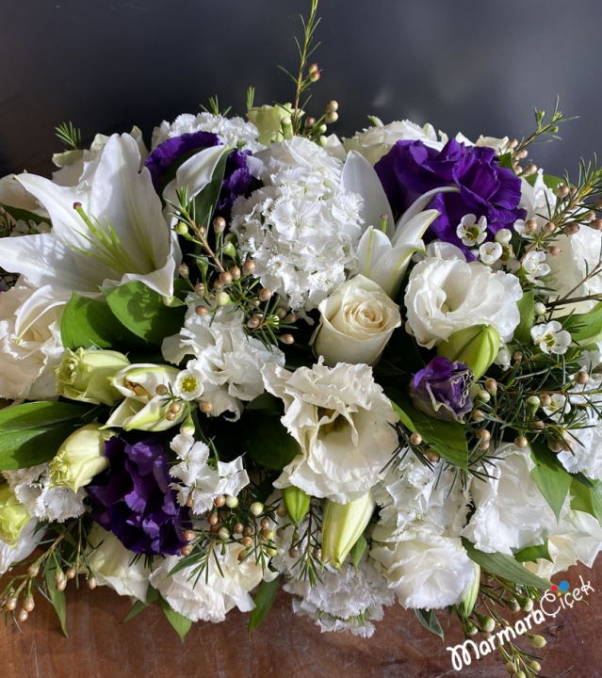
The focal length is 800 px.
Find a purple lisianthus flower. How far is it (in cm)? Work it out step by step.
Position in the image: (459, 173)
Endpoints: (376, 164), (525, 211)
Size in pixels = √((525 - 376)² + (211 - 164)²) = 156 px
True size ≈ 8.3 cm
Distance from the camera = focal length · true size / size in pixels = 800 · 8.3 / 156 = 42.6 cm
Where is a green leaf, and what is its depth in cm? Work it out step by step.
Position in the image: (504, 567)
Endpoints: (463, 545), (548, 588)
Size in pixels = √((548 - 463)² + (588 - 545)²) = 95 px
True size ≈ 5.2 cm
Distance from the camera = focal length · true size / size in pixels = 800 · 5.2 / 95 = 43.8 cm
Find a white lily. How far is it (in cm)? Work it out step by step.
Position in the image: (386, 239)
Endpoints: (356, 151), (396, 296)
Size in pixels = √((396 - 356)² + (296 - 151)²) = 150 px
True size ≈ 7.9 cm
Distance from the camera = focal length · true size / size in pixels = 800 · 7.9 / 150 = 42.1 cm
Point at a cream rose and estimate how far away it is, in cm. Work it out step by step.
Position in the image: (355, 323)
Endpoints: (327, 364), (381, 287)
Size in pixels = √((381 - 327)² + (364 - 287)²) = 94 px
True size ≈ 4.7 cm
Distance from the camera = focal length · true size / size in pixels = 800 · 4.7 / 94 = 40.0 cm
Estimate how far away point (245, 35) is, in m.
0.531
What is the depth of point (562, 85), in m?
0.583
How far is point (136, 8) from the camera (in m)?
0.511
